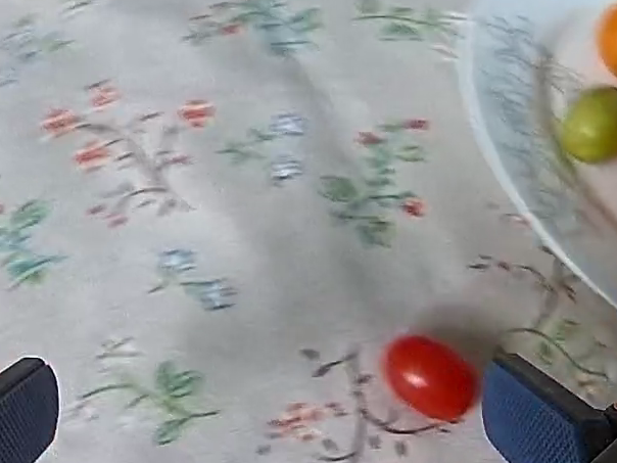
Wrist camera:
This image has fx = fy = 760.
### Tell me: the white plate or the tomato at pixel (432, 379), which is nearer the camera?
The tomato.

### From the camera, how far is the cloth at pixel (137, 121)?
Approx. 10 inches.

